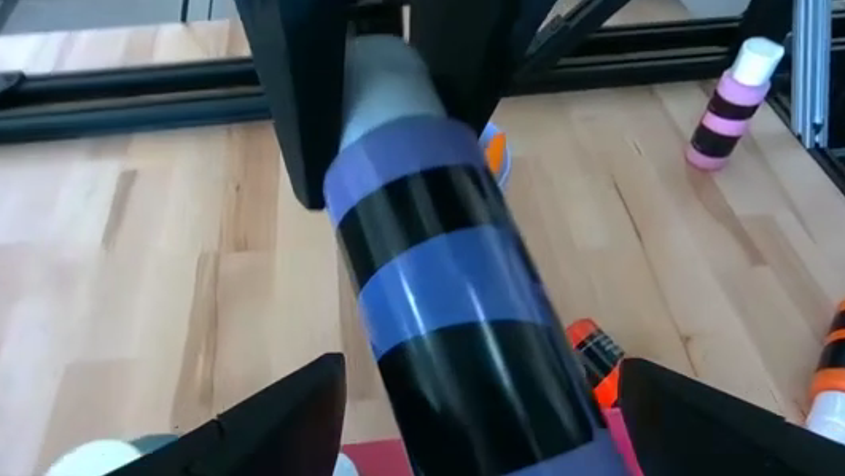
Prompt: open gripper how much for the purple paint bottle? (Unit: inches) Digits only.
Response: 1.2

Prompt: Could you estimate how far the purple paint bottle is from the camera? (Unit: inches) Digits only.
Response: 14.5

